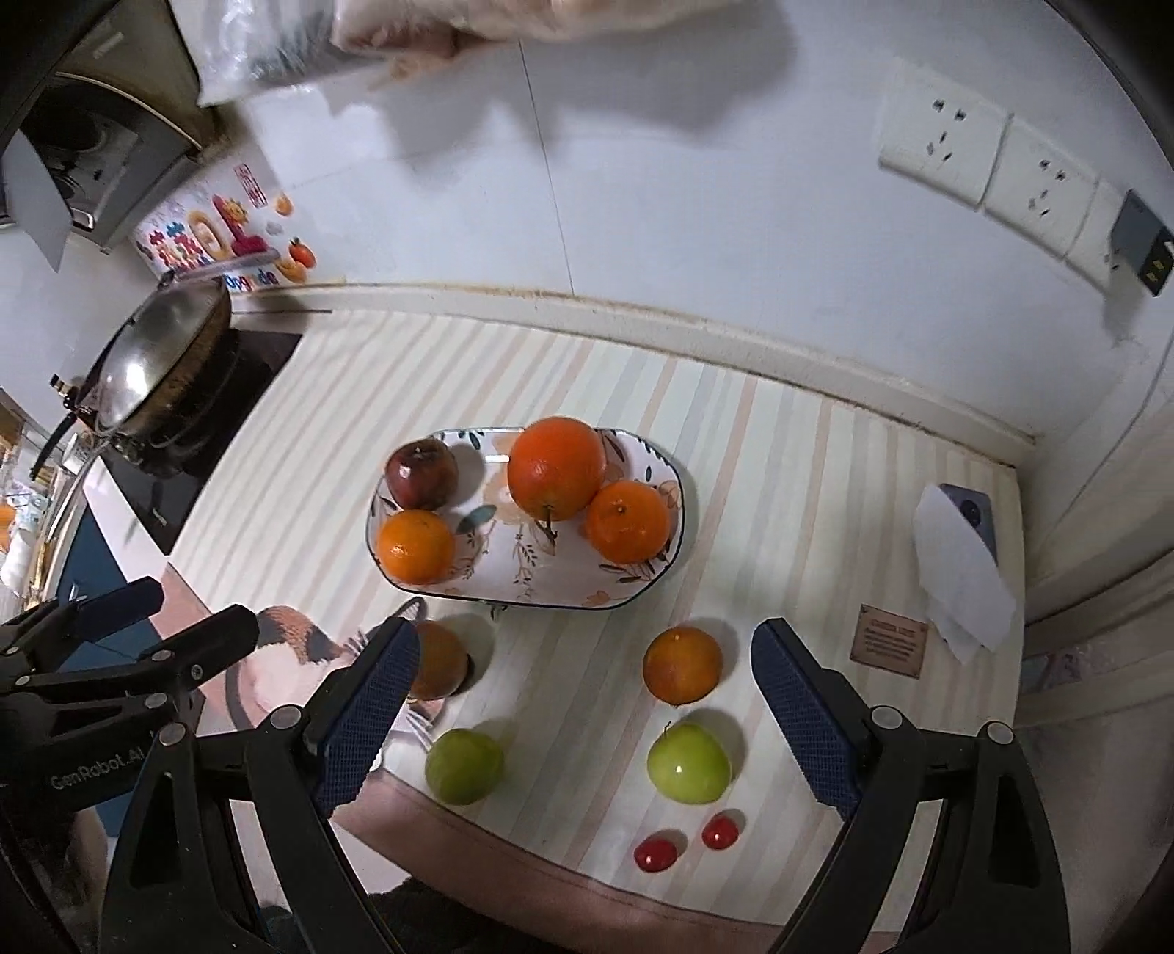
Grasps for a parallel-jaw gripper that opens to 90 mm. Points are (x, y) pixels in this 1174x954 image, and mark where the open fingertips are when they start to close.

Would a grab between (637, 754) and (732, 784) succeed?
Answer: Yes

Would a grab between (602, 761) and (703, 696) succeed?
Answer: No

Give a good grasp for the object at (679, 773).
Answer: [[646, 796], [727, 733]]

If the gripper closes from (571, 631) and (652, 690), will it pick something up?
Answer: No

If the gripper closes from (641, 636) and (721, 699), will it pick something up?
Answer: Yes

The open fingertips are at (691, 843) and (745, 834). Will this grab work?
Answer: Yes

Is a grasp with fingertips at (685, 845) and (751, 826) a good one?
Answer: Yes

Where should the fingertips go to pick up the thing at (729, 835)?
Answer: [[690, 848], [746, 814]]

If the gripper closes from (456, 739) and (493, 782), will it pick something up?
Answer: No

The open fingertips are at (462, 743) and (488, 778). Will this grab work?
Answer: No

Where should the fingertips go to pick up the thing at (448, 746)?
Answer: [[453, 716], [485, 813]]

